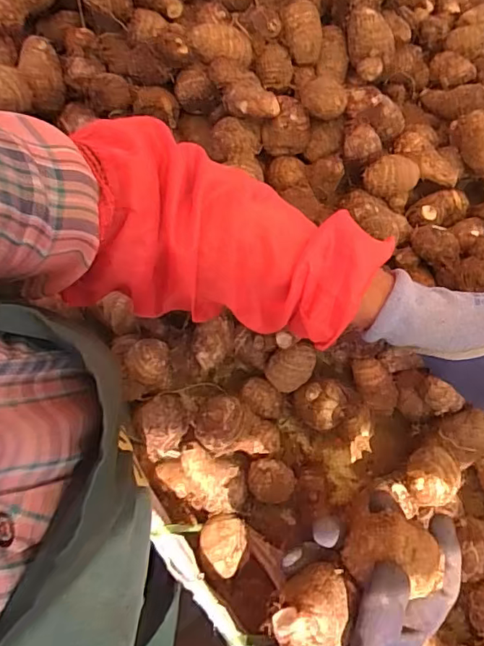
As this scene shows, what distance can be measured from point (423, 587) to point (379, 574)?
29 millimetres

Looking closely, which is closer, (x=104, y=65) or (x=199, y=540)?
(x=199, y=540)

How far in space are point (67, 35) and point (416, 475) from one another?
1.840ft

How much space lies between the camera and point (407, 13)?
22.39 inches

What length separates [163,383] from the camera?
1.643ft

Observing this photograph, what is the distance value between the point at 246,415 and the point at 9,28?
0.450 meters

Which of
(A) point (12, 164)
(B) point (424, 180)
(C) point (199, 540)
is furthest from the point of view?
(B) point (424, 180)

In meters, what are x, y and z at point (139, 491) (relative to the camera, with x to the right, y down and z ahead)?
(-0.068, 0.114, 0.378)

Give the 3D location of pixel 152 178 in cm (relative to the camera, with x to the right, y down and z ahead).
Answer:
(-5.4, -9.0, 30.9)

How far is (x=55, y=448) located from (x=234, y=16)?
1.635 ft

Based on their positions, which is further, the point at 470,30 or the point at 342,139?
the point at 470,30

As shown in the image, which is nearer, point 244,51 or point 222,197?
point 222,197

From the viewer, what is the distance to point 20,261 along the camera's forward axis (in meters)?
0.283

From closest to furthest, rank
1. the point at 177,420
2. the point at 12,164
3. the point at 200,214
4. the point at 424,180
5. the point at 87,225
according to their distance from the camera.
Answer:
the point at 12,164 → the point at 87,225 → the point at 200,214 → the point at 177,420 → the point at 424,180

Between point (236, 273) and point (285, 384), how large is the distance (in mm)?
180

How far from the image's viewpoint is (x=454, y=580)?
328 millimetres

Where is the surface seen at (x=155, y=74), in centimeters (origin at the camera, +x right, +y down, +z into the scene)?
(-8.8, -25.8, 50.2)

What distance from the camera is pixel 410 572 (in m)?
0.303

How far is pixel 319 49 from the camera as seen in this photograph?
54.1 centimetres

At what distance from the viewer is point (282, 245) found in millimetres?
326

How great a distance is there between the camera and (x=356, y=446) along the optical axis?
0.503m

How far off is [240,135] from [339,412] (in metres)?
0.295

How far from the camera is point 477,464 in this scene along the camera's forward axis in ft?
1.503
